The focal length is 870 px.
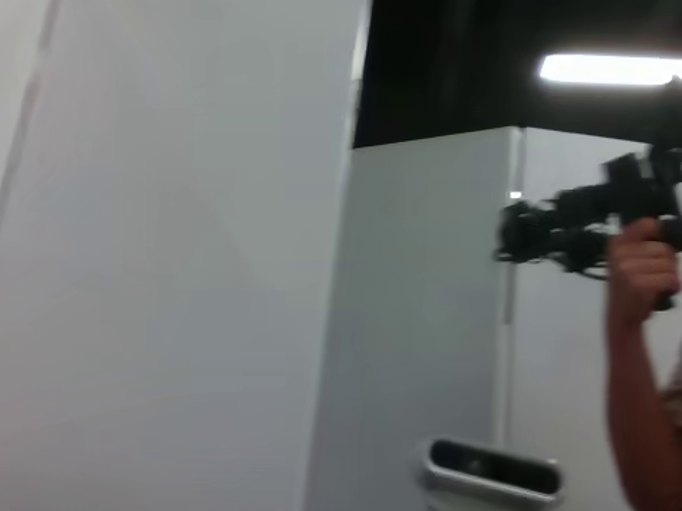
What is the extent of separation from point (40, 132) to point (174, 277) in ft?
0.795

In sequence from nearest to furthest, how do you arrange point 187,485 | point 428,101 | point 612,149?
point 187,485
point 612,149
point 428,101

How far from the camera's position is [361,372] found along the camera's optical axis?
1539 millimetres

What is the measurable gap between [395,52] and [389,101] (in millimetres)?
577

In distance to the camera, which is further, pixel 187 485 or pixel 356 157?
pixel 356 157

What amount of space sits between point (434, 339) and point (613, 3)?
126.60 inches

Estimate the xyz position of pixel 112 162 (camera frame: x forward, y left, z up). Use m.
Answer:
(1.002, 0.265, 0.108)

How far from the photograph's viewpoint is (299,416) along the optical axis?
0.925m

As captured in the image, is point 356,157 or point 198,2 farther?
point 356,157

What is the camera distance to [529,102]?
16.840 ft

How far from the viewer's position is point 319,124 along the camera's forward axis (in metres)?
1.018

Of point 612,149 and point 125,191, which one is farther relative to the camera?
point 612,149

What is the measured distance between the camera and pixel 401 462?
1436mm

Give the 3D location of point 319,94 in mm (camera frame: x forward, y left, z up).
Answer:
(1027, 25, 191)

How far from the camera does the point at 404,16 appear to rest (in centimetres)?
404.4

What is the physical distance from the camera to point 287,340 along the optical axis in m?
0.947

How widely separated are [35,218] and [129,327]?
0.172 metres

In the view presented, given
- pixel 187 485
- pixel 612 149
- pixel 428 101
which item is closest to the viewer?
pixel 187 485

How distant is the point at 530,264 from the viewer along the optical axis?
1.492 metres

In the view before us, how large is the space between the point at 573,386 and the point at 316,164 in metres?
0.647

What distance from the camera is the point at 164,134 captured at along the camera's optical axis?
1012mm

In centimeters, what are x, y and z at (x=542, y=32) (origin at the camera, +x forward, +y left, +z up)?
(448.7, -101.0, 113.0)

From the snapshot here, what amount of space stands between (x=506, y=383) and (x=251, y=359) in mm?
618
